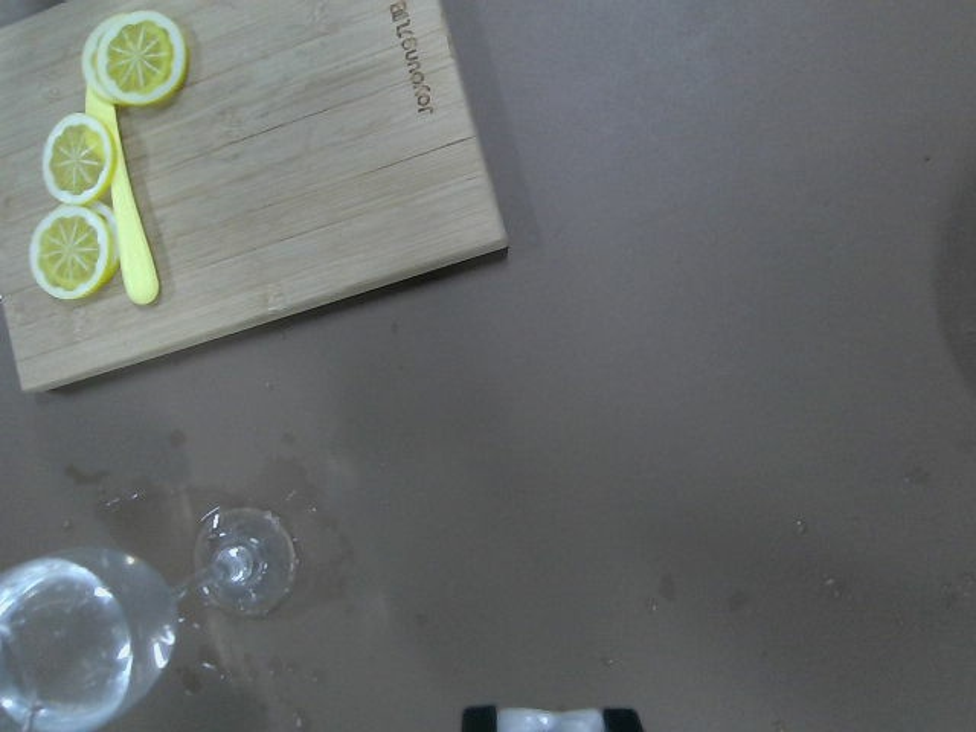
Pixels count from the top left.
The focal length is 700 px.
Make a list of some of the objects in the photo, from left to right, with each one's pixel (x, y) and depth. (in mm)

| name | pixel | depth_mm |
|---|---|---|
| lemon slice | [70, 249] | 442 |
| lemon slice | [78, 154] | 442 |
| clear wine glass | [86, 633] | 276 |
| lemon slice | [90, 46] | 440 |
| lemon slice | [141, 57] | 434 |
| wooden cutting board | [310, 153] | 423 |

